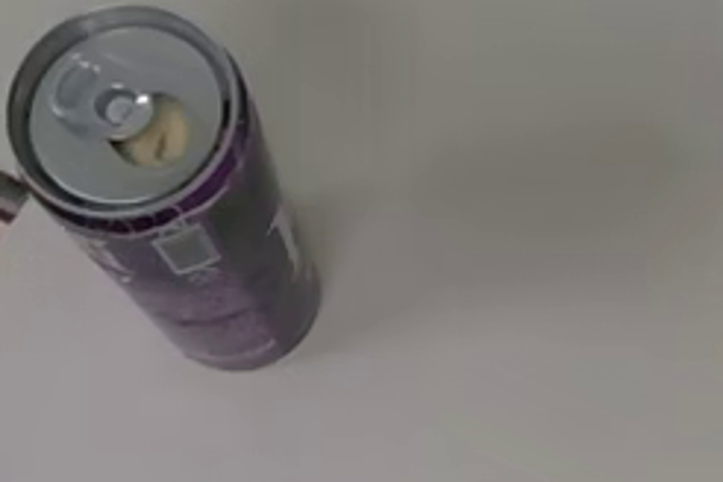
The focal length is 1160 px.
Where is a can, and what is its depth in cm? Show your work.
Position in the image: (136, 133)
Edge pixels: (69, 229), (269, 152)
Size in the image = √((269 − 69)² + (229 − 152)²) = 214 px
Physical size ≈ 5.1 cm
Depth = focal length × physical size / size in the image = 1160 × 5.1 / 214 = 27.6 cm
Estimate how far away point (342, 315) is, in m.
0.411
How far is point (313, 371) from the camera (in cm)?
40.5
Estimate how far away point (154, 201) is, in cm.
26.0
